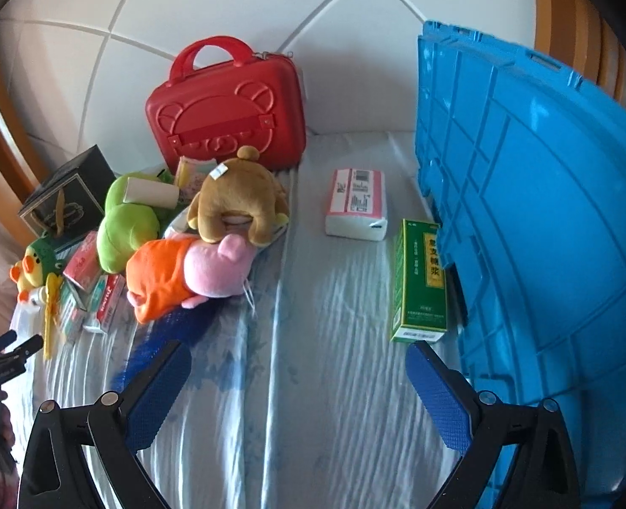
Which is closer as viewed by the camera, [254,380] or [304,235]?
[254,380]

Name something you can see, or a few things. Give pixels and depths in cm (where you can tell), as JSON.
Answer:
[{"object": "crate", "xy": [536, 214]}, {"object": "green box", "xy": [420, 282], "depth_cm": 28.4}]

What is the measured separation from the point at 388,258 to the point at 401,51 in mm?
478

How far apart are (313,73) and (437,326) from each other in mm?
550

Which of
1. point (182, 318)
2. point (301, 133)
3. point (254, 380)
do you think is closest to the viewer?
point (254, 380)

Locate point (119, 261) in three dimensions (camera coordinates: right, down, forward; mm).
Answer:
(-324, 9, 349)

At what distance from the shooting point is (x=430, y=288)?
277 mm

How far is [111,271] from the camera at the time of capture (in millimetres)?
355

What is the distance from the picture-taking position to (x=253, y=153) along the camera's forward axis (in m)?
0.300

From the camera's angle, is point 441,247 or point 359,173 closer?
point 441,247

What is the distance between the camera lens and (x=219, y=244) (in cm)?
31.3

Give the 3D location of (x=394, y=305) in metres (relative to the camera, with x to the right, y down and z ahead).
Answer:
(0.101, 0.062, 0.306)

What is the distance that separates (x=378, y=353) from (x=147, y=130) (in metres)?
0.744

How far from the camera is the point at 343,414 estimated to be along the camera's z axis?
0.792ft

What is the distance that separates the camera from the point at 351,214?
36.1 cm

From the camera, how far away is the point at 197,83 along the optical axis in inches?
13.71

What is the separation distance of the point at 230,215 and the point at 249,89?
23.6cm

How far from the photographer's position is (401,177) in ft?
1.549
